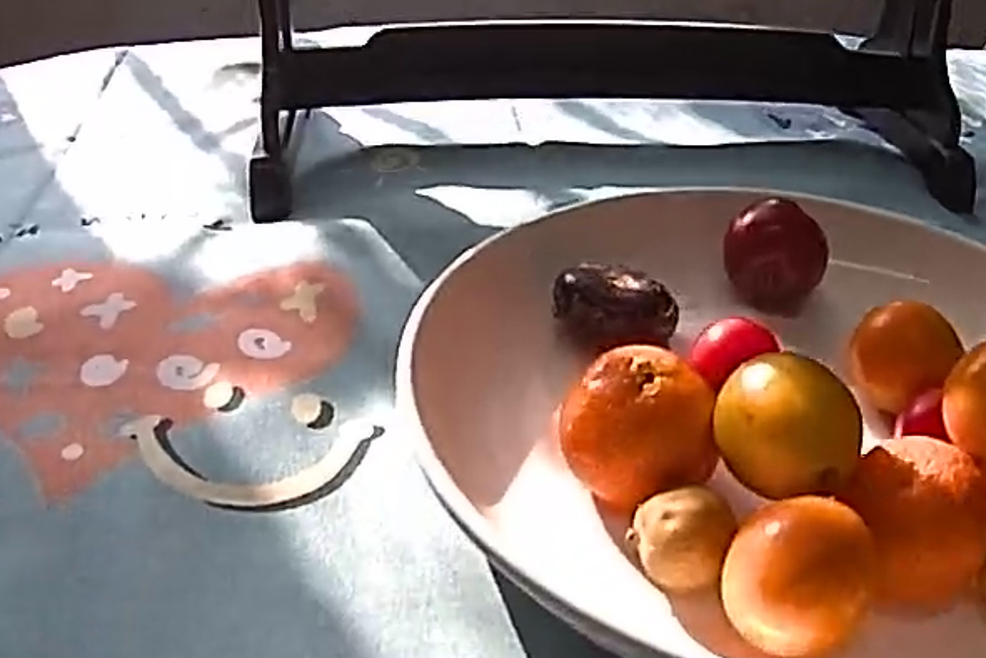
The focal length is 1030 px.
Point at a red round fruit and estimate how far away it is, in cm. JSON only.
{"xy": [773, 249], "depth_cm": 35.5}
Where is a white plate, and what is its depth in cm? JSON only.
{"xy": [484, 369], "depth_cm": 32.5}
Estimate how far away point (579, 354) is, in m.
0.347
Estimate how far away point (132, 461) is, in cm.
30.8
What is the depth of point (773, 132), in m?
0.542
